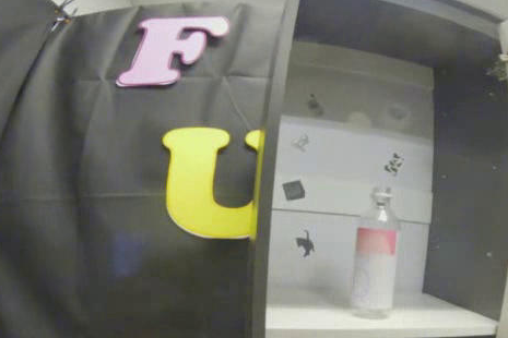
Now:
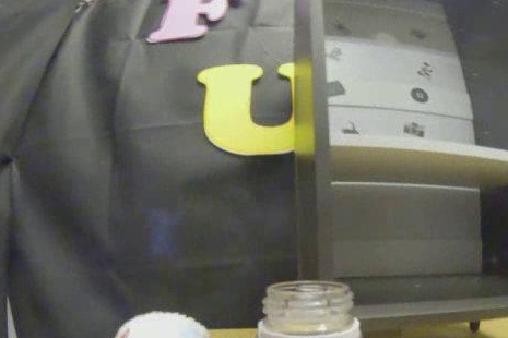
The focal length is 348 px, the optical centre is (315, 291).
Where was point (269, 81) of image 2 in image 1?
[235, 151]
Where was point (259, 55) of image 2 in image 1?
[228, 115]
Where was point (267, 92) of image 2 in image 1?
[231, 164]
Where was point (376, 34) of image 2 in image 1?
[350, 114]
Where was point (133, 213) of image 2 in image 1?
[99, 283]
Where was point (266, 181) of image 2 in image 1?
[225, 260]
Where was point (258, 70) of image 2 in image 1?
[225, 136]
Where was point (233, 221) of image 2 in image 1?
[190, 300]
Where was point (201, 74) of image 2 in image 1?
[167, 136]
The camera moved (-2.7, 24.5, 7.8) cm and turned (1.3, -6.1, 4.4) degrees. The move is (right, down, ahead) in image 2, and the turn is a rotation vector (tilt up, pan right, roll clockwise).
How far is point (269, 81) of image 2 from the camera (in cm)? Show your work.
In image 1: (235, 151)
Lens distortion: too large to triangulate
Estimated depth ~ 72.2 cm
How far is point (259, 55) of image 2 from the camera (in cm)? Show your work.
In image 1: (228, 115)
Lens distortion: too large to triangulate
Estimated depth ~ 71.6 cm
